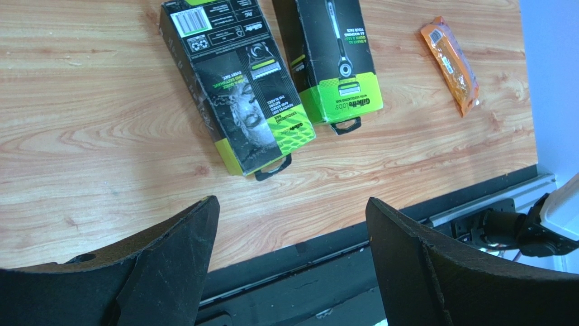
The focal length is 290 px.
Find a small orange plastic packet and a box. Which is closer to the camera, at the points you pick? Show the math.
Small orange plastic packet: at (443, 44), depth: about 50.4 cm
Box: at (215, 33), depth: about 29.1 cm
Comparison: 29.1 < 50.4
Closer to the camera: box
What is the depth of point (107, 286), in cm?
6.0
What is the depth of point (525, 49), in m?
0.679
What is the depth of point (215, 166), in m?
0.342
